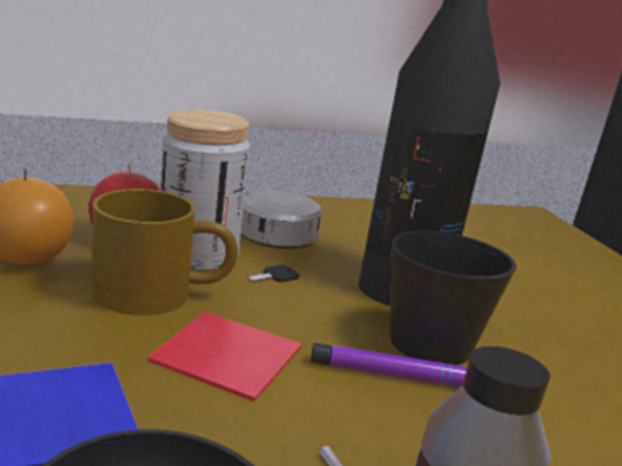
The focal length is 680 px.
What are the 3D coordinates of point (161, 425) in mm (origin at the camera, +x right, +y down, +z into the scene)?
(-89, 114, 389)

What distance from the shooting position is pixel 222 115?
59.7cm

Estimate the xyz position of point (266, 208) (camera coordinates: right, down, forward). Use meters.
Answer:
(-0.046, -0.024, 0.676)

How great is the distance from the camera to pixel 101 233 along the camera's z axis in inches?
19.39

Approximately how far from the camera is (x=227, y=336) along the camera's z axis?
49.2 centimetres

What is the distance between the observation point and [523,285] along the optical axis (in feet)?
2.21

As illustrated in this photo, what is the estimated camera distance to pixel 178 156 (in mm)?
557

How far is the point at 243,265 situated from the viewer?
0.62 meters

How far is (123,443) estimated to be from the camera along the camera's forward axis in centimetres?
31.5

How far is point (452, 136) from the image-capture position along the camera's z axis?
537 millimetres

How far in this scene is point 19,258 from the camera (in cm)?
53.3
